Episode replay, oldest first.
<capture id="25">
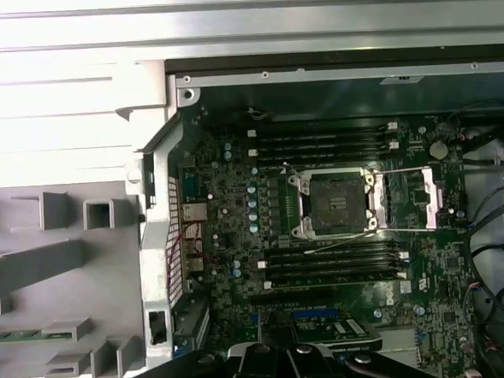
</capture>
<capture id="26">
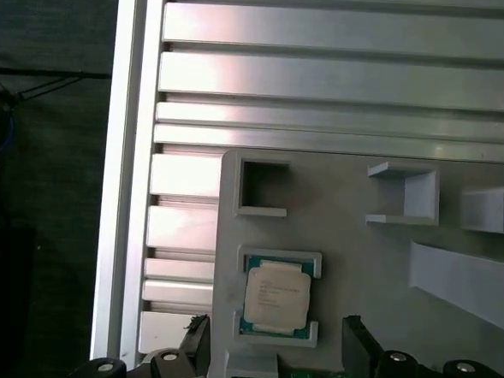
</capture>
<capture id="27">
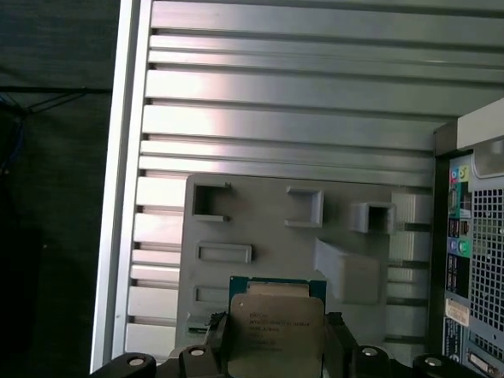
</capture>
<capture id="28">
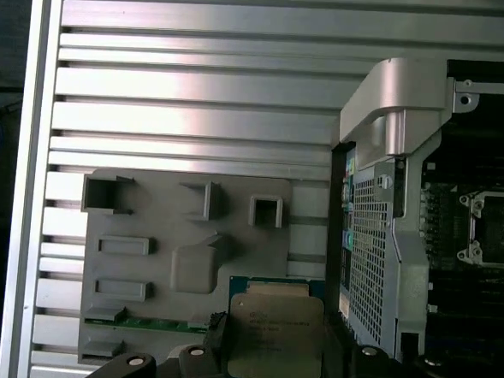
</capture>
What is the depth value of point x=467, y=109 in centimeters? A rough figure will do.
20 centimeters
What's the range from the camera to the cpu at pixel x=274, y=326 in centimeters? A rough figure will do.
15 centimeters
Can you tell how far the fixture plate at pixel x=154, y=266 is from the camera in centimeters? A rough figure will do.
36 centimeters
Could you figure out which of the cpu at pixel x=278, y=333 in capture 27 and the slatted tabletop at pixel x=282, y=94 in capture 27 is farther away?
the slatted tabletop
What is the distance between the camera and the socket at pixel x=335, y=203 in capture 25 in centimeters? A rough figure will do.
36 centimeters
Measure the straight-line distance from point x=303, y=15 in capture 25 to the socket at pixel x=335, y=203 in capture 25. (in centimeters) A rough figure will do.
22 centimeters
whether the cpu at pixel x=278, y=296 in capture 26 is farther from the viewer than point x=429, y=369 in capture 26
yes
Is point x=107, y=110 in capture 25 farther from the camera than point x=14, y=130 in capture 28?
no
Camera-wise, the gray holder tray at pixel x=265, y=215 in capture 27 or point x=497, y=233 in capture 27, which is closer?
point x=497, y=233 in capture 27
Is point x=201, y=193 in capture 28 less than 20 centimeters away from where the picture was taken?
no
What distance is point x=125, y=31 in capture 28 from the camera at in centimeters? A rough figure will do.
39 centimeters
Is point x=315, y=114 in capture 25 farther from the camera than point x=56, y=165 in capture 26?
no
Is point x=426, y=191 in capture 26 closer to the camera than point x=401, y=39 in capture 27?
yes
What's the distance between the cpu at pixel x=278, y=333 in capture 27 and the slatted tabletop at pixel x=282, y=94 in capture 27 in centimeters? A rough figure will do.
28 centimeters
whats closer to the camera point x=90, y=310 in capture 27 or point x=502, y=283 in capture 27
point x=502, y=283 in capture 27
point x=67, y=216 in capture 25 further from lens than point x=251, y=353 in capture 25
yes
